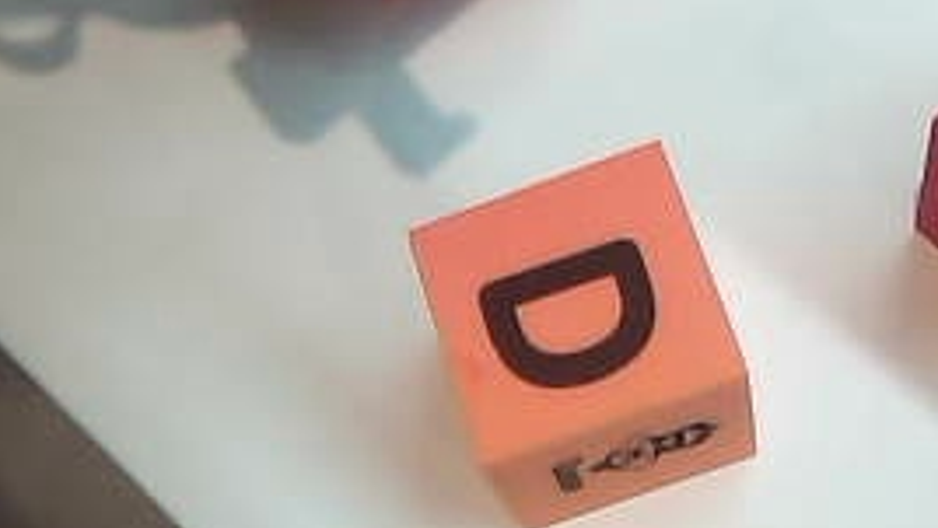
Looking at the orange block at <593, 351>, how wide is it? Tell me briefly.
5.0 cm wide.
